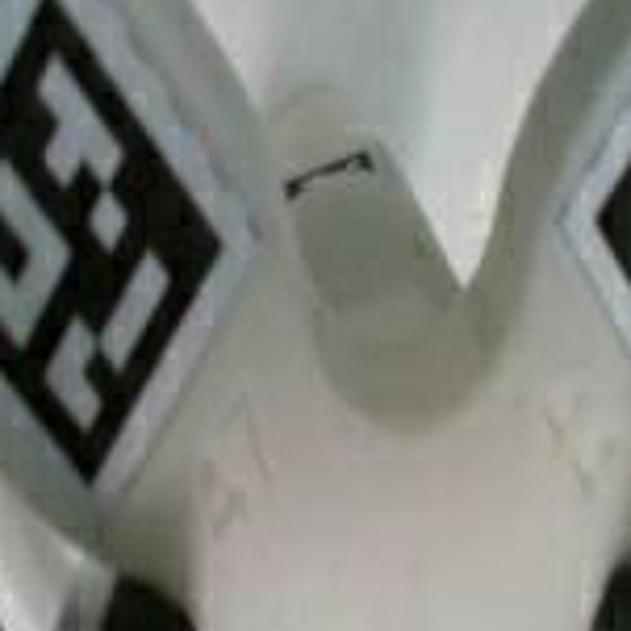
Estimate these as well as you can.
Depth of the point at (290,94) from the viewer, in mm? approximately 166 mm
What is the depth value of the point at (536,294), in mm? approximately 63 mm
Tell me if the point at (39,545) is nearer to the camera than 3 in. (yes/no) no
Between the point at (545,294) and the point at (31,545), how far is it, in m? approximately 0.163 m
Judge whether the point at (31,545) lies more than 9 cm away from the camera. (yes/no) yes
